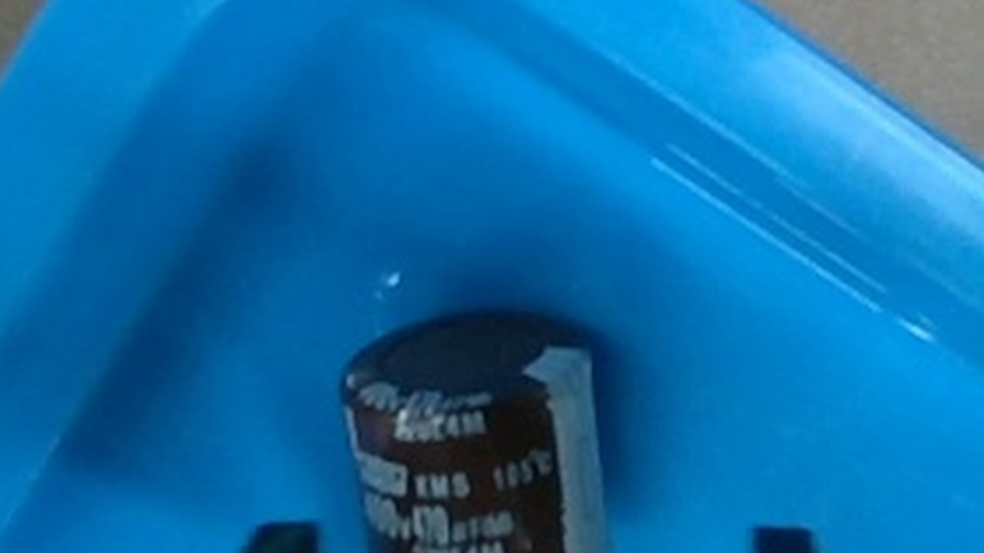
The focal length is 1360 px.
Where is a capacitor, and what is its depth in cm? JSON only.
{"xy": [470, 411], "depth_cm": 14.3}
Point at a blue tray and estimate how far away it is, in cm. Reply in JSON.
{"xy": [369, 78], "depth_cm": 16.4}
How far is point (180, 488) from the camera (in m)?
0.174
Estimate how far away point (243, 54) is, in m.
0.152
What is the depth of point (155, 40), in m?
0.129
